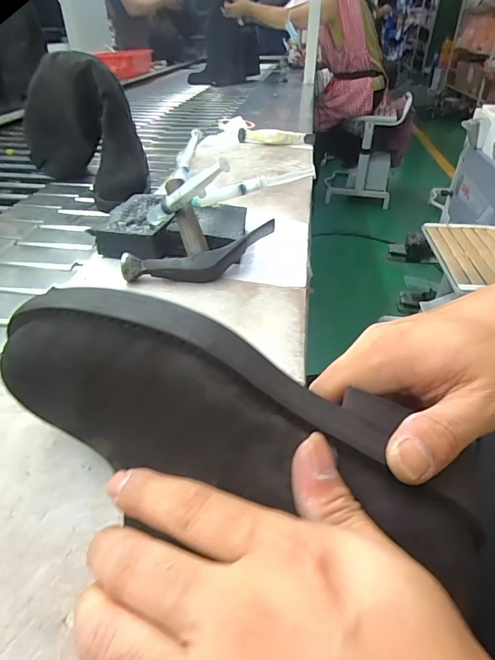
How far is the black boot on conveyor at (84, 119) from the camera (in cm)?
75.6
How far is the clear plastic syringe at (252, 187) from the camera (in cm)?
48.3
